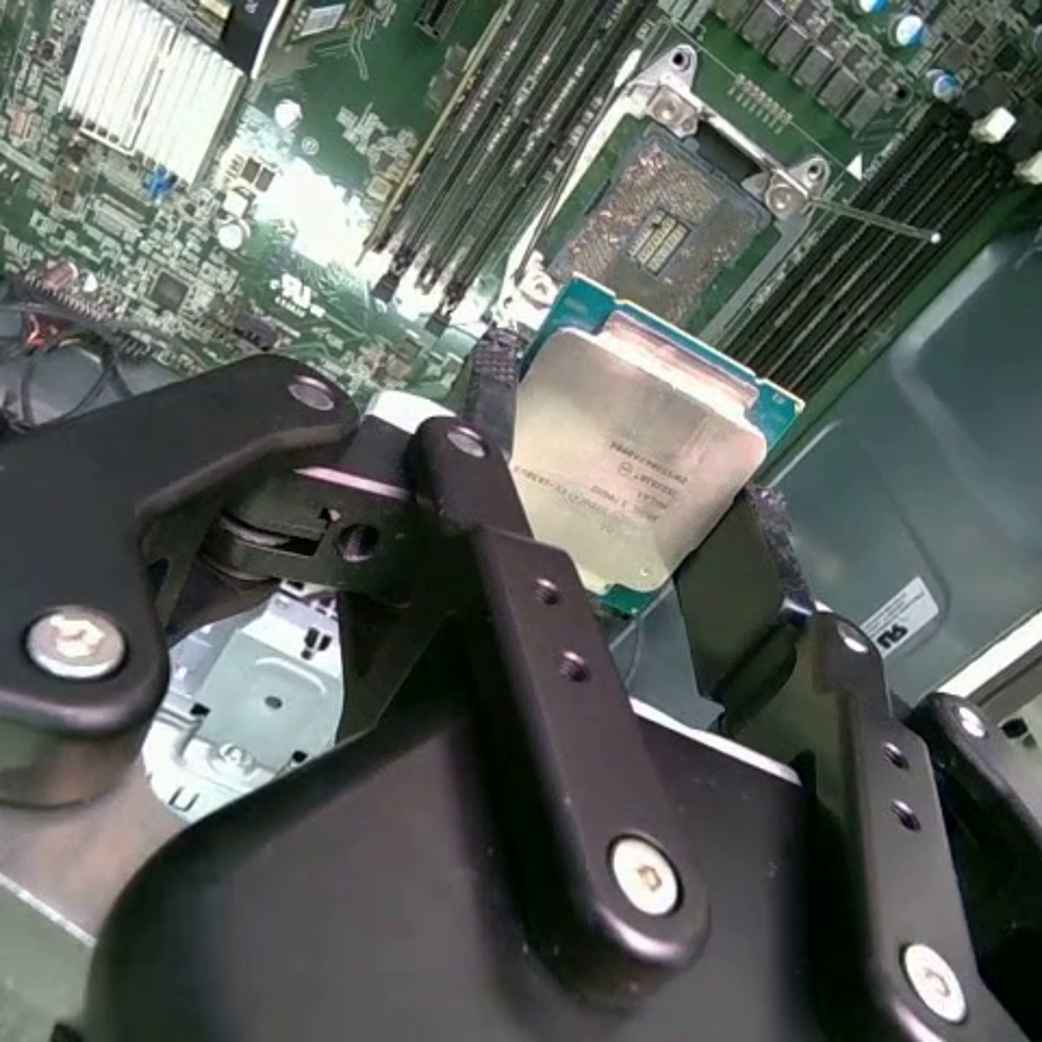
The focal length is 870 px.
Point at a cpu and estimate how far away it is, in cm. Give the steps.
Location: (643, 456)
Opposite edges: (519, 375), (721, 514)
Size in pixels = sqrt((721 - 519)^2 + (514 - 375)^2) = 245 px
Real size ≈ 4.3 cm
Distance from the camera = focal length * real size / size in pixels = 870 * 4.3 / 245 = 15.3 cm
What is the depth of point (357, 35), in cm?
25.9
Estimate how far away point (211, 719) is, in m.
0.306
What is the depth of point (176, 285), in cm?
30.4
